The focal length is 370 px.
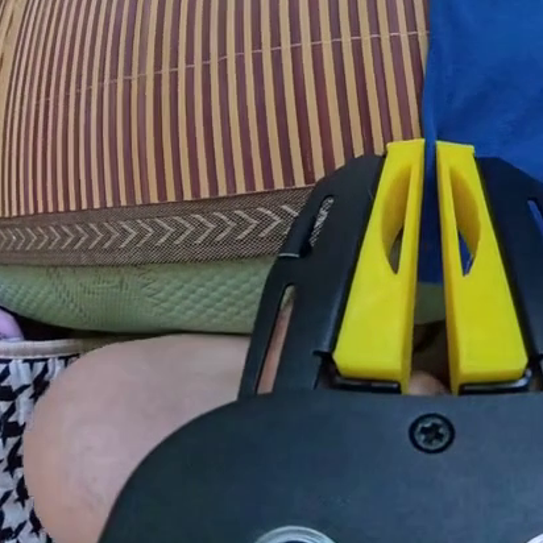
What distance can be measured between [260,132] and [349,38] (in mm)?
112

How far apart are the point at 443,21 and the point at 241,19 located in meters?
0.18

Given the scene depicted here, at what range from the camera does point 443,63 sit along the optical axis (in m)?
0.24

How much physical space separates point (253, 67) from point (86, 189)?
0.22 m

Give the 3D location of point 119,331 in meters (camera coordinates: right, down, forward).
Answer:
(-0.179, 0.076, 0.442)

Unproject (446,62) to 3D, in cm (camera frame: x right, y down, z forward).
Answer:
(13.3, -16.4, 23.9)

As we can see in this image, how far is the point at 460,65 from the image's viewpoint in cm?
23.7

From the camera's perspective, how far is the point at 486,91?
23.7 cm

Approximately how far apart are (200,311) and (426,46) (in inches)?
13.02

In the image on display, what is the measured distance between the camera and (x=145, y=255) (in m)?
0.37

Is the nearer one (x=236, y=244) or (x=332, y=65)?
(x=332, y=65)

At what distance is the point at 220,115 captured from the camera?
1.054 ft

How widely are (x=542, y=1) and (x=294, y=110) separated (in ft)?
0.81

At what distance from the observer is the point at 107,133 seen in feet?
1.18

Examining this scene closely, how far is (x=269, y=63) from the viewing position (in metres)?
0.29

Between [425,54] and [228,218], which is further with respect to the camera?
[228,218]

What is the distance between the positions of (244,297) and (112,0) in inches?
13.39

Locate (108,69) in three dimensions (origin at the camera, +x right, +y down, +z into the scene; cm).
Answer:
(-18.5, -18.7, 34.8)

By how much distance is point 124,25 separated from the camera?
335mm

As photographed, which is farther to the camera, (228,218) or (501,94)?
(228,218)

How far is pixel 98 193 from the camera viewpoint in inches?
14.84
